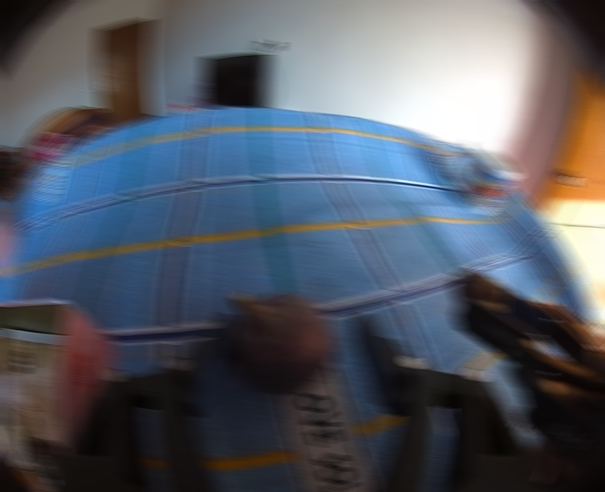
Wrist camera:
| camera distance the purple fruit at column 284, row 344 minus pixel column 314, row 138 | -0.18 meters |
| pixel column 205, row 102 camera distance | 1.55 meters |
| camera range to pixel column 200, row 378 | 0.07 meters |
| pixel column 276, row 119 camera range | 0.26 meters |
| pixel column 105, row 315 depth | 0.12 meters |
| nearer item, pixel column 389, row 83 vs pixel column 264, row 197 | Pixel column 264, row 197 |
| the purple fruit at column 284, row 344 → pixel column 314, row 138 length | 0.26 meters |
